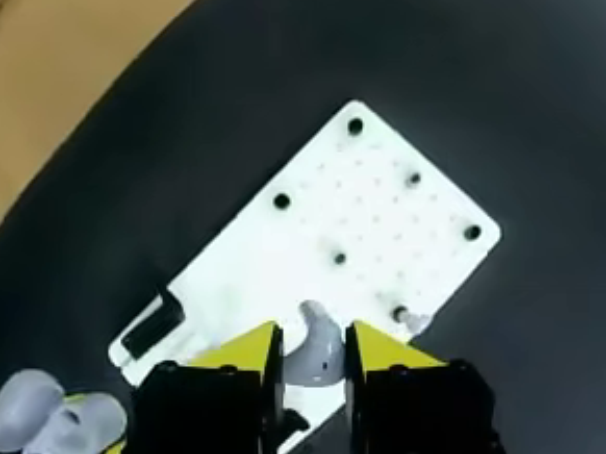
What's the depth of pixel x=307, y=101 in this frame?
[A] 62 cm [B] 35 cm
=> B
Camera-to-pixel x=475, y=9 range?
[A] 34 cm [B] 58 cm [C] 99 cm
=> A
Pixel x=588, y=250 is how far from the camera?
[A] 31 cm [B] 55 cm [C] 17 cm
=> A
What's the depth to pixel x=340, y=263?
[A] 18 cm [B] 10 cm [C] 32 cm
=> C
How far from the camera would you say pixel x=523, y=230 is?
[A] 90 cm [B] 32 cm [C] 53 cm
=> B
